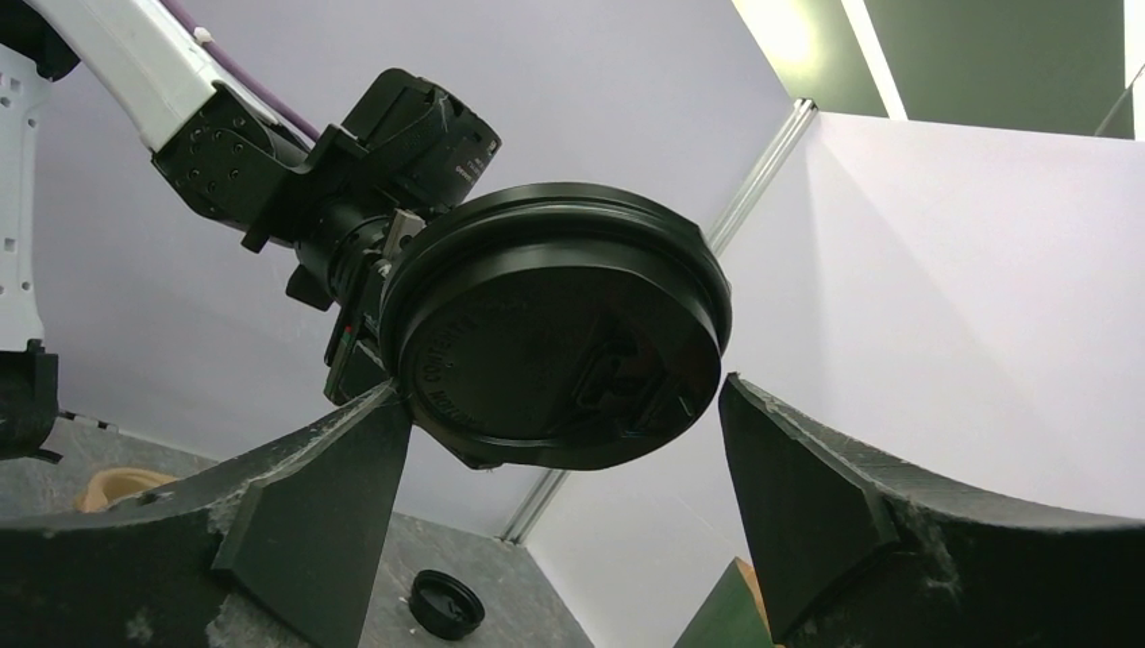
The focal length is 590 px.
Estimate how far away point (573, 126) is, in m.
0.84
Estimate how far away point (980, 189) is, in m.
0.79
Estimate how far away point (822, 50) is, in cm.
251.9
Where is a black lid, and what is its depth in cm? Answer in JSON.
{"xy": [558, 303], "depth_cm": 12.8}
